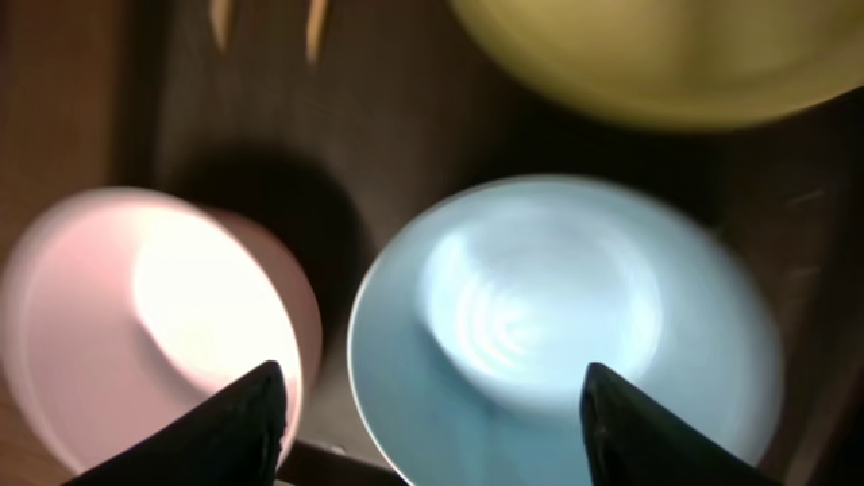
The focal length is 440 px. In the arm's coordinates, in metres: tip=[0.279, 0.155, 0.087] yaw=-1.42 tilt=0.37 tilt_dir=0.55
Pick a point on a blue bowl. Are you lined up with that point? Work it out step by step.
Blue bowl: pixel (628, 292)
Going straight down, the gripper lands at: (460, 304)
Error right in the picture ≈ 0.067 m
Error up in the picture ≈ 0.008 m
Picture right, in the arm's axes = (cos(yaw), sin(yaw)) = (cos(-1.42), sin(-1.42)) = (0.150, -0.989)
Picture up, in the arm's axes = (-sin(yaw), cos(yaw)) = (0.989, 0.150)
Move = error right × picture right + error up × picture up = 0.067 × (0.150, -0.989) + 0.008 × (0.989, 0.150) = (0.018, -0.065) m
Target = tip + move = (0.279, 0.155) + (0.018, -0.065) = (0.297, 0.090) m
Distance to move = √(0.018² + (-0.065)²) = 0.067 m
Lined up (within 0.02 m)? 0.067 ≥ 0.02, so no
